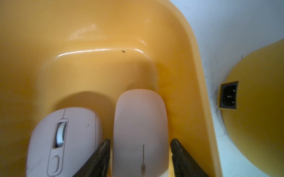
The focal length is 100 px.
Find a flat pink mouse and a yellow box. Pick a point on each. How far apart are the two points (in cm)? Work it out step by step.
Flat pink mouse: at (139, 116), depth ≈ 9.9 cm
Yellow box: at (192, 76), depth ≈ 7.5 cm
Offset across the image ≈ 5.3 cm
Depth offset = 9.9 - 7.5 = 2.4 cm
Distance = √(offset across the image² + depth offset²) = √(5.3² + 2.4²) = 5.8 cm
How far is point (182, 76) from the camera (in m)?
0.086
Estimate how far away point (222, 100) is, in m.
0.132
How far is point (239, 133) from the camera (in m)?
0.115
